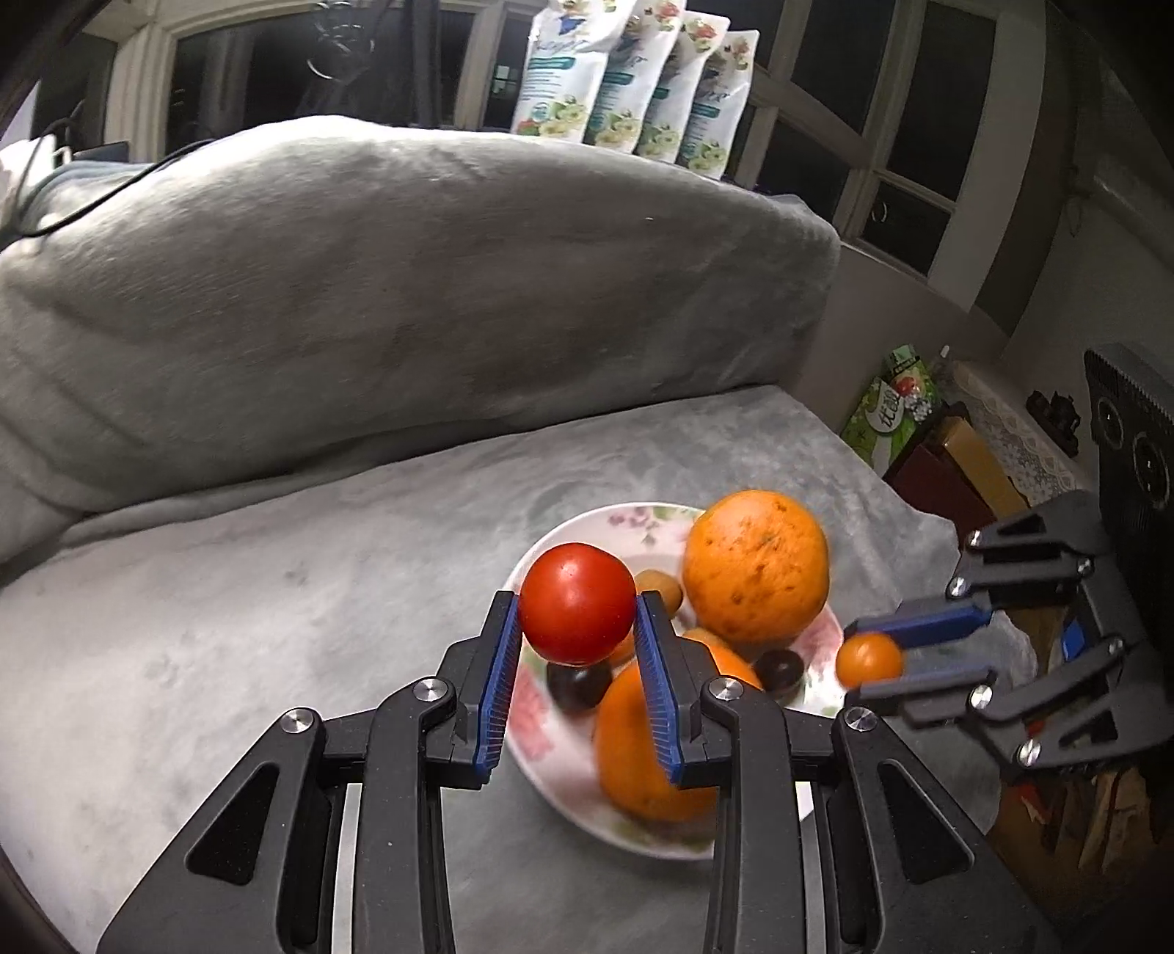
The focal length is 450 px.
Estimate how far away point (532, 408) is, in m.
0.305
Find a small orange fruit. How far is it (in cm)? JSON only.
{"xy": [870, 659], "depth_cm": 11.8}
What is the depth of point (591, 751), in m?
0.158
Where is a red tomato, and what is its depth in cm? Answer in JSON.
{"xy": [577, 602], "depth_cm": 10.5}
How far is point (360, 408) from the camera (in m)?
0.226
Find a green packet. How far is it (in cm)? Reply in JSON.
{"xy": [892, 404], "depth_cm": 62.3}
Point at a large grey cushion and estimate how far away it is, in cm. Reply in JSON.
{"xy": [367, 294], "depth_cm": 18.3}
